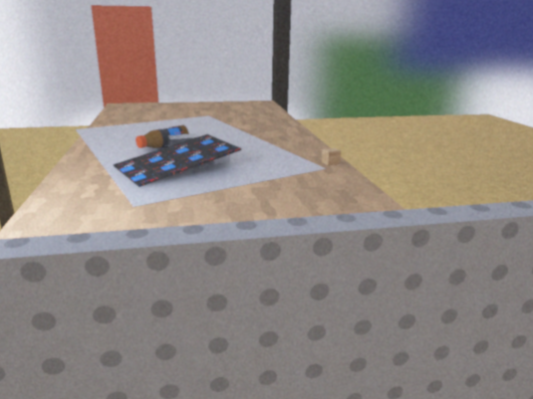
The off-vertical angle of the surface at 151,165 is 81 deg.
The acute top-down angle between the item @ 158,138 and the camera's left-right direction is 44 deg.
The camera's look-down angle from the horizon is 23 deg.
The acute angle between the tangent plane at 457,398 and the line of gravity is 0 deg.
